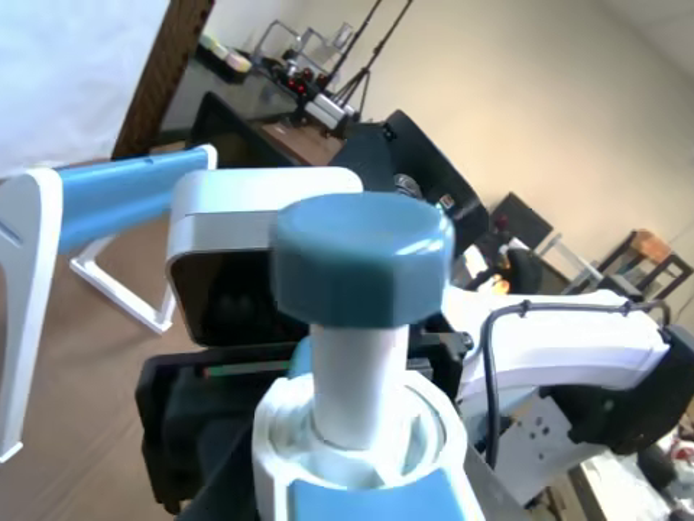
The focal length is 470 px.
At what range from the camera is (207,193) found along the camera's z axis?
10.0 cm

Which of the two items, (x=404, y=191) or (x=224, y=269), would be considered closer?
(x=224, y=269)

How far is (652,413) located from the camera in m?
0.355

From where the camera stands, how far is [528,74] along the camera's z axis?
3.400 meters

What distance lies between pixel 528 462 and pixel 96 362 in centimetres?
51.3

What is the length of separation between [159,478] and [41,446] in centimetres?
42.1

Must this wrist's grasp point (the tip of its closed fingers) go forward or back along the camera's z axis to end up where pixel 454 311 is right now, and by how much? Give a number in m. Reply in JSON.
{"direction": "forward", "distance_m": 0.190}

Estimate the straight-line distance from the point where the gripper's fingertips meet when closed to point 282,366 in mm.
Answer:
50

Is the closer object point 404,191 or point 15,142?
point 404,191

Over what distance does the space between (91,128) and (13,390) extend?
668 millimetres

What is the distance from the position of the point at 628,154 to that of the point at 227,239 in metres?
4.003

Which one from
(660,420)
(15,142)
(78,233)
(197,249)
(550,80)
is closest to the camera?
(197,249)

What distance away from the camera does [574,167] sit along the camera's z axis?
3.512 meters

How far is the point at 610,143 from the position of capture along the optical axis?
11.272ft

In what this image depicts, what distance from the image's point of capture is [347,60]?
137.61 inches

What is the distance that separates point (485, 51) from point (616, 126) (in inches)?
43.11

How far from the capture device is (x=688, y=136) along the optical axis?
334.9 centimetres

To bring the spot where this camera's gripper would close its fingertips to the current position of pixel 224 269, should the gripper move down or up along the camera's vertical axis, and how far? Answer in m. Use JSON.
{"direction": "up", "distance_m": 0.034}

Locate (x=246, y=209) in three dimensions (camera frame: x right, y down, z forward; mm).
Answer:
(-21, -11, 98)

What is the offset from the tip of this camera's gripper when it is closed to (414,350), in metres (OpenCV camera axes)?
(0.024, -0.005, 0.064)

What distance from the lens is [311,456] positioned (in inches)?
2.68

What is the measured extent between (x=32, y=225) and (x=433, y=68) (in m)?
3.539

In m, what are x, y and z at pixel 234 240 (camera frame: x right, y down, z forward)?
(-0.023, -0.004, 0.096)

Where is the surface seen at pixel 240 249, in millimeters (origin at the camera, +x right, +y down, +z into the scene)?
(-22, -2, 96)

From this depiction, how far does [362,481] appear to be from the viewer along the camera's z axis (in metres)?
0.067

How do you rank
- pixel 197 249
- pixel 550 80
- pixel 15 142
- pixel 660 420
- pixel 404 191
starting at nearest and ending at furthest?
1. pixel 197 249
2. pixel 404 191
3. pixel 660 420
4. pixel 15 142
5. pixel 550 80

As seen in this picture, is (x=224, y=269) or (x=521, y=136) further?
(x=521, y=136)
